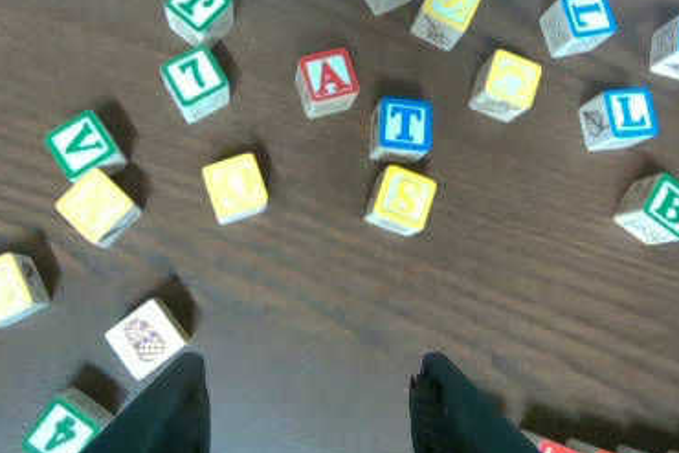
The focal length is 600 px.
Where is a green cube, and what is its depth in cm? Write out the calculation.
Position in the image: (83, 145)
Edges: (61, 166), (108, 134)
Size in pixels = √((108 - 61)² + (166 - 134)²) = 57 px
Physical size ≈ 3.0 cm
Distance from the camera = focal length · physical size / size in pixels = 600 · 3.0 / 57 = 31.6 cm
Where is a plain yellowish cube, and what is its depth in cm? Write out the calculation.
Position in the image: (100, 209)
Edges: (74, 184), (122, 232)
Size in pixels = √((122 - 74)² + (232 - 184)²) = 68 px
Physical size ≈ 3.6 cm
Distance from the camera = focal length · physical size / size in pixels = 600 · 3.6 / 68 = 31.8 cm
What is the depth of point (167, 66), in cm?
33.7
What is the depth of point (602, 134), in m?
0.364
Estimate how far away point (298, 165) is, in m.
0.363
